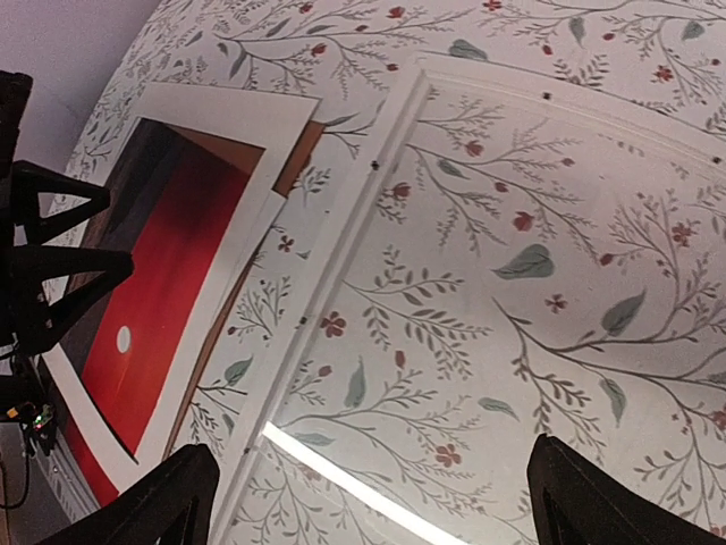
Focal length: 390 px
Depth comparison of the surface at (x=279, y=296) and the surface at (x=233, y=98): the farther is the surface at (x=233, y=98).
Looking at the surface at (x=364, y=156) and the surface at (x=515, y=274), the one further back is the surface at (x=364, y=156).
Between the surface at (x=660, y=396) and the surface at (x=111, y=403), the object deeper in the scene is the surface at (x=111, y=403).
